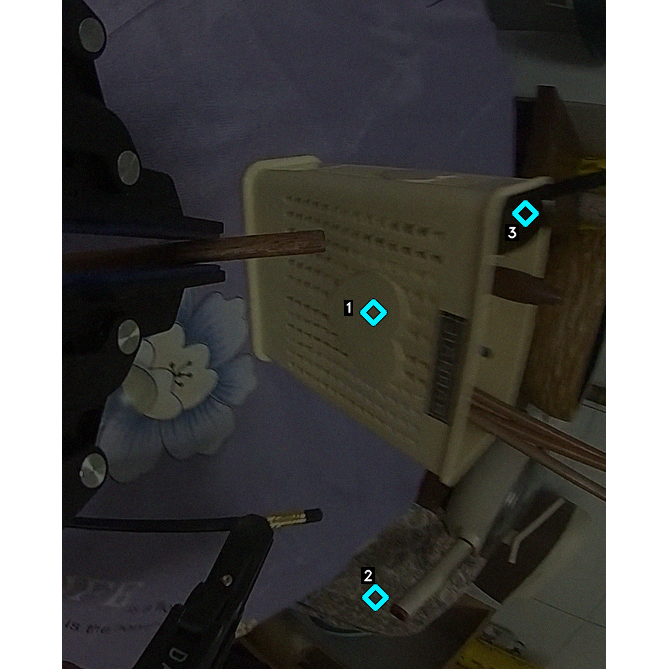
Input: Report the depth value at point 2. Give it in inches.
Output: 31.7 in
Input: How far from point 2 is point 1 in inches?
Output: 33.4 in
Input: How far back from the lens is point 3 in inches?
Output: 7.0 in
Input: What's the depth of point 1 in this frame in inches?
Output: 7.6 in
